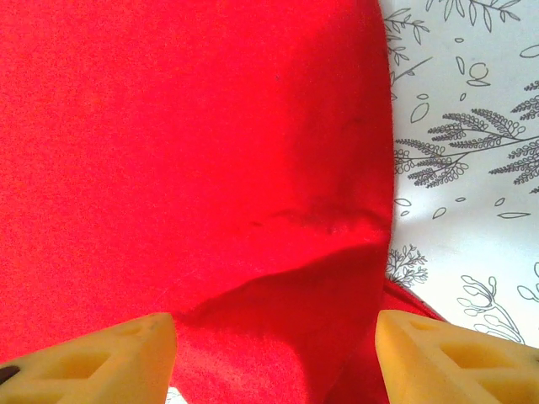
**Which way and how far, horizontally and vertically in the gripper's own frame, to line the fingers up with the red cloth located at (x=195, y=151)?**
To line the gripper up with the red cloth located at (x=195, y=151) in its own frame, it should move 1.6 in left and 0.8 in up.

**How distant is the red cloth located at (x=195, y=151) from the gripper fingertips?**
The red cloth located at (x=195, y=151) is 4.5 in away.

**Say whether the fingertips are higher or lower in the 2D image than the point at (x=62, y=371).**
In the 2D image, the fingertips appear higher than the point at (x=62, y=371).

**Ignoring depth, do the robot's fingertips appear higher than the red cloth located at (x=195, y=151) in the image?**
No.

